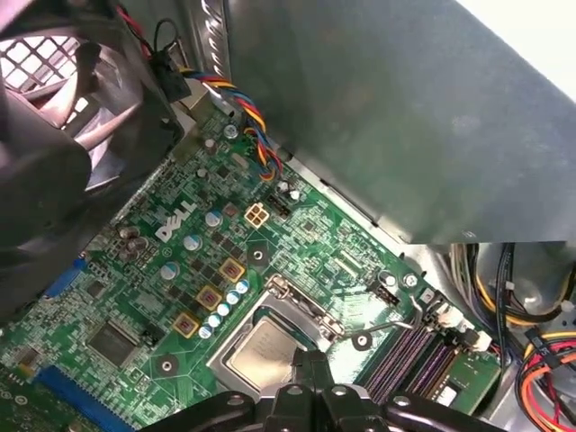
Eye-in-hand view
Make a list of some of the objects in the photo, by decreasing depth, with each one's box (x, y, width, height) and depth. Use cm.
1. multicolored wire bundle: [180, 68, 103, 114], 20.2 cm
2. multicolored wire bundle: [440, 244, 136, 84], 20.1 cm
3. green expansion card: [0, 112, 499, 320], 19.4 cm
4. multicolored wire bundle: [515, 332, 61, 100], 17.6 cm
5. metal computer case: [191, 0, 385, 244], 10.1 cm
6. black cooling fan: [0, 0, 182, 322], 9.5 cm
7. multicolored wire bundle: [117, 4, 36, 54], 9.5 cm

